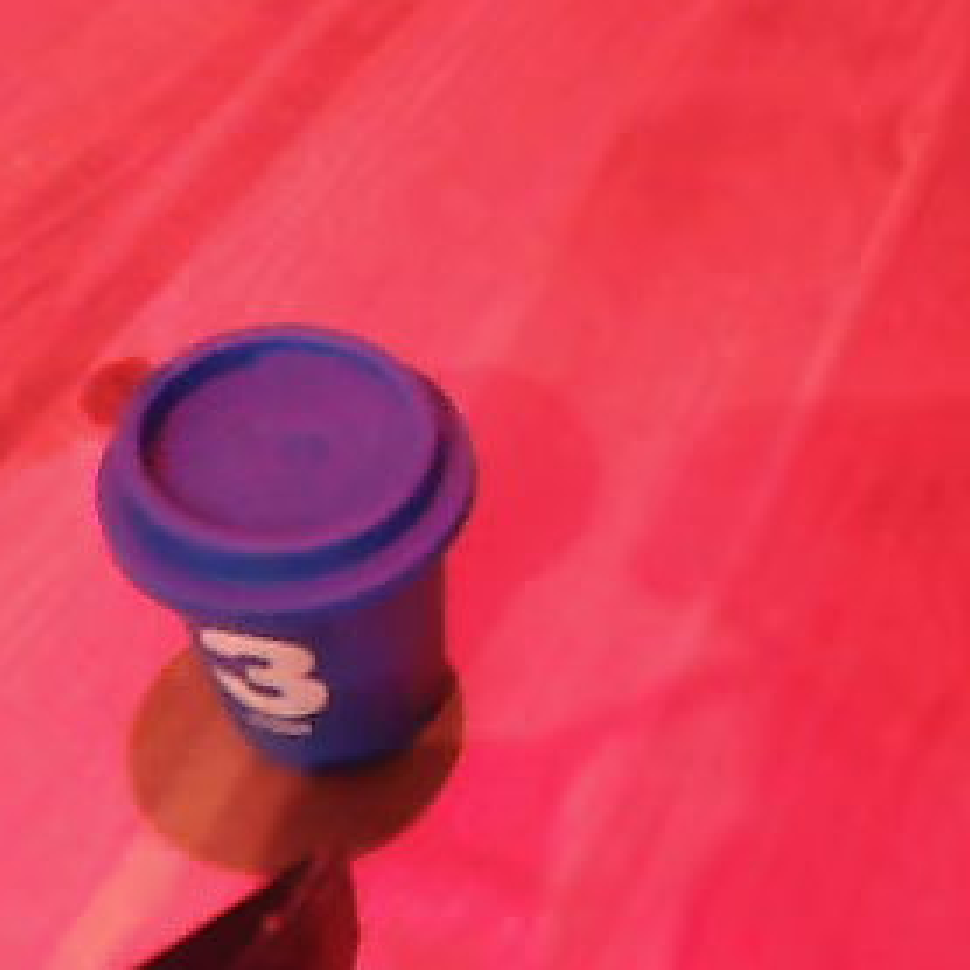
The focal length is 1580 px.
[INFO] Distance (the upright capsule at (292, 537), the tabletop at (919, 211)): 137 mm.
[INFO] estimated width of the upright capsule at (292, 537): 33 mm.
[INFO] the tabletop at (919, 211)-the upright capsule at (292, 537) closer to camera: The upright capsule.
